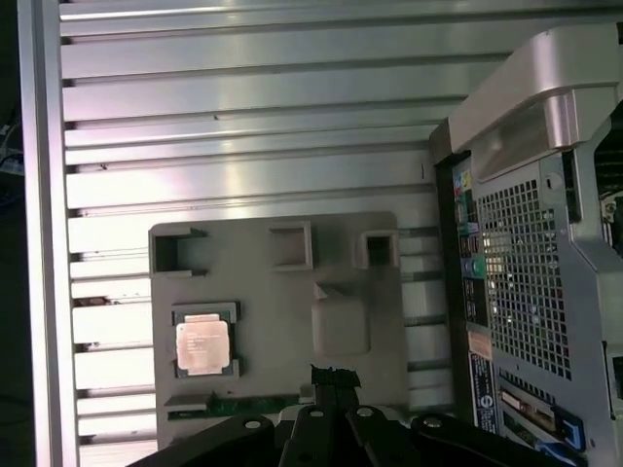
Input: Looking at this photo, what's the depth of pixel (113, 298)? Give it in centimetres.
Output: roughly 34.1 cm
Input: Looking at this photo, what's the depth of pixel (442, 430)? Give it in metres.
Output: roughly 0.107 m
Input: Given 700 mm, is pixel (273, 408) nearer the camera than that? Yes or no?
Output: yes
